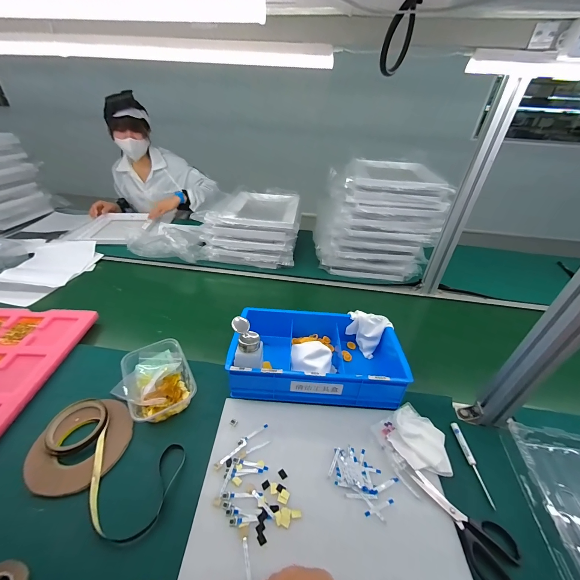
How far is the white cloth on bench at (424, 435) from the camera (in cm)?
47.0
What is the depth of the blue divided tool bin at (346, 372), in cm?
59.6
